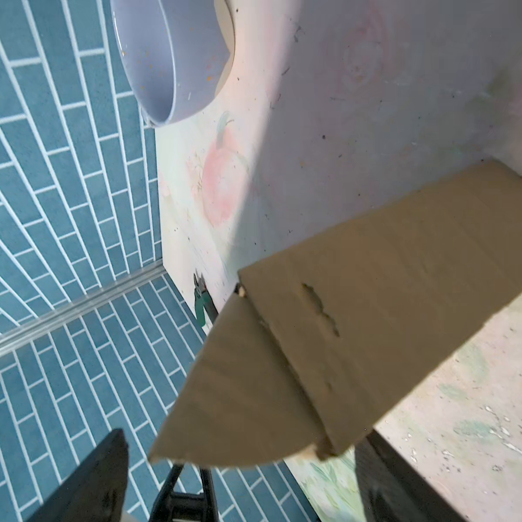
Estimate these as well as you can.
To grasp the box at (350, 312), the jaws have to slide right.
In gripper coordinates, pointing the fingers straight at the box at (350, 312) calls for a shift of 0.036 m to the right and 0.035 m up.
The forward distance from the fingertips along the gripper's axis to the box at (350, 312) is 0.016 m.
